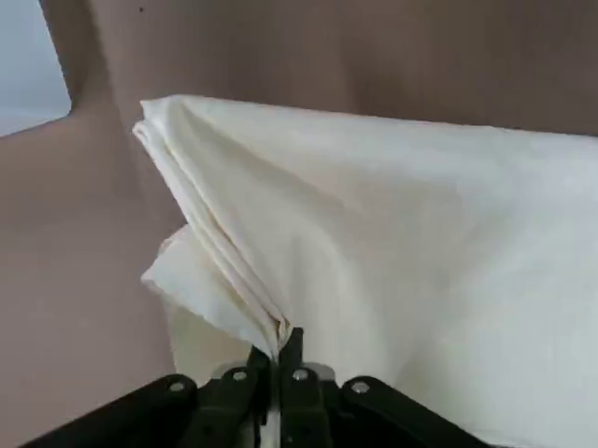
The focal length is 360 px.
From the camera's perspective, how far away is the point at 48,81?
1.059ft

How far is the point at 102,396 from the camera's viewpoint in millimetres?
388

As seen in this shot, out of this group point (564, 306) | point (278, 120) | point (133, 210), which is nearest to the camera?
point (278, 120)

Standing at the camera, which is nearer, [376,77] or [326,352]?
[326,352]

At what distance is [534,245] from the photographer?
199 millimetres

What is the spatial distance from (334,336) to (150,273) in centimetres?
8.6

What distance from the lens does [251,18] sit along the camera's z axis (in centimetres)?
27.4

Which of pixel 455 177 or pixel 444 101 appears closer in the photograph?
pixel 455 177

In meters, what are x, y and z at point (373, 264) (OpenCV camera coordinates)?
(0.035, 0.017, 0.175)

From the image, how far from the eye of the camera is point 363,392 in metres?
0.101

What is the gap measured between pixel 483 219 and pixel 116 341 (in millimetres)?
357

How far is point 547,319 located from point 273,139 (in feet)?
0.608

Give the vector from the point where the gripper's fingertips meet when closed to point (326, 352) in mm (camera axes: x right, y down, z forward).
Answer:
(20, 6, 10)

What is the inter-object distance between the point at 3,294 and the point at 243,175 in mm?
388

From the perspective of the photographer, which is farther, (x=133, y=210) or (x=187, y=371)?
(x=133, y=210)

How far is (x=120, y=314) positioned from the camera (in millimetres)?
360

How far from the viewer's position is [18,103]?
33.4 centimetres

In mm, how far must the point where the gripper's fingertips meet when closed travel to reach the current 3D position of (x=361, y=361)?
44

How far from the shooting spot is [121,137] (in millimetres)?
317

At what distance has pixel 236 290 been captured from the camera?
14.6cm

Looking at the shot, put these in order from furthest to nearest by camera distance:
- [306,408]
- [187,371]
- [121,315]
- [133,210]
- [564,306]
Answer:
1. [121,315]
2. [133,210]
3. [187,371]
4. [564,306]
5. [306,408]

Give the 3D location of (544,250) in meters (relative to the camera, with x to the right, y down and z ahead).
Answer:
(0.135, 0.012, 0.200)

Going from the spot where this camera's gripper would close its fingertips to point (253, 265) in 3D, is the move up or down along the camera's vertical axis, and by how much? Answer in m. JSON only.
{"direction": "up", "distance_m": 0.036}

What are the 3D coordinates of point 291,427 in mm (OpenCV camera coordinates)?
(-2, 43, 79)

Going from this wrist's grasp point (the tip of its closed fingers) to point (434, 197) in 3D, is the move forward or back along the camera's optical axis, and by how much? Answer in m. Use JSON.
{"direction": "forward", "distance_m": 0.025}

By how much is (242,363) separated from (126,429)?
4.3 cm

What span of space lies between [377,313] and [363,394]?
0.079 metres
